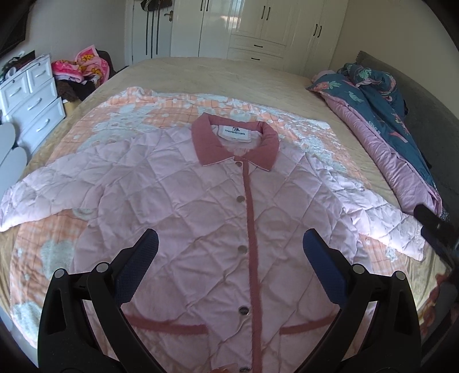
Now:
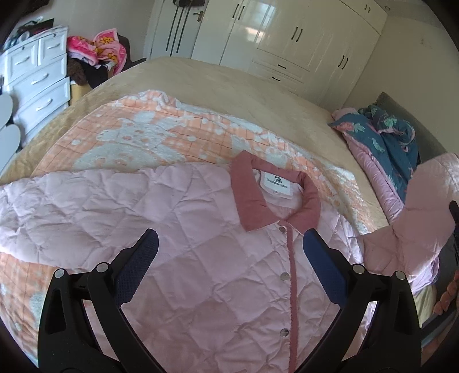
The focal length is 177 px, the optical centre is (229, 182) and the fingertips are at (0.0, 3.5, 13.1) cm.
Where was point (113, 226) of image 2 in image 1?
[104, 173]
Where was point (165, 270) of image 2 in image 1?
[137, 195]
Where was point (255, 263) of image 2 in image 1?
[211, 187]
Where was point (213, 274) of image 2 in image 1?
[174, 197]
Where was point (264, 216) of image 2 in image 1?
[220, 154]
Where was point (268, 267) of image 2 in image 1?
[223, 190]
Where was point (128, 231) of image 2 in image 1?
[114, 173]
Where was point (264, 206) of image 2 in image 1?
[219, 147]
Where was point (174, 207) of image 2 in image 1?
[147, 156]
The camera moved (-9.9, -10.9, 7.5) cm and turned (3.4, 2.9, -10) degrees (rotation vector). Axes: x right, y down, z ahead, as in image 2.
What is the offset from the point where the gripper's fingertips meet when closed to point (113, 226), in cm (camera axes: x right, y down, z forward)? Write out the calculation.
In image 1: (104, 173)
Lens distortion: too large to triangulate
Depth by eye ≈ 20.9 cm
Right of the camera ≈ -16.7 cm
Down from the camera ≈ 6.2 cm
Offset = (right, down, depth) - fingertips = (-16.7, 6.2, 20.9) - (0.0, 3.5, 13.1) = (-16.7, 2.7, 7.8) cm
If I closed now, would that point be between the fingertips? no
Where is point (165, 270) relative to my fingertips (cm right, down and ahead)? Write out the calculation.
In image 1: (137, 195)
Lens distortion: too large to triangulate
Depth by eye ≈ 20.7 cm
Right of the camera ≈ -8.7 cm
Down from the camera ≈ 11.9 cm
Offset = (right, down, depth) - fingertips = (-8.7, 11.9, 20.7) - (0.0, 3.5, 13.1) = (-8.7, 8.4, 7.6) cm
If I closed now, would that point be between the fingertips? no
